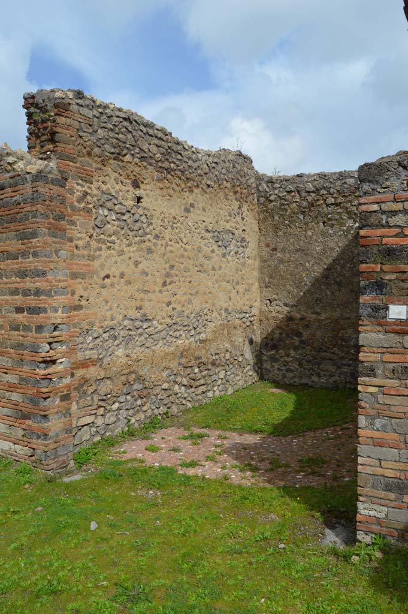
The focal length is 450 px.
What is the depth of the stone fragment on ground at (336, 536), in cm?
451.6
